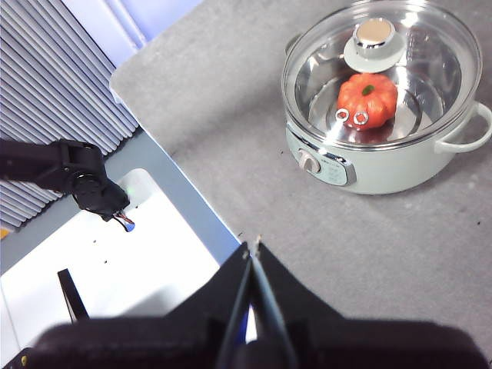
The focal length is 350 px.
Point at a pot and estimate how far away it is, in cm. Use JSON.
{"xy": [413, 42], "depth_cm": 48.5}
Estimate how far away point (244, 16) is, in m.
0.78
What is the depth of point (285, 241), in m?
0.52
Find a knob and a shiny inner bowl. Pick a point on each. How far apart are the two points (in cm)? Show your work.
Knob: pixel (308, 163), depth ≈ 46.4 cm
Shiny inner bowl: pixel (436, 74), depth ≈ 48.3 cm
Offset across the image ≈ 21.8 cm
Depth offset = 48.3 − 46.4 = 1.9 cm
Distance = √(offset across the image² + depth offset²) = √(21.8² + 1.9²) = 21.9 cm
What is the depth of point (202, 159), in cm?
62.8
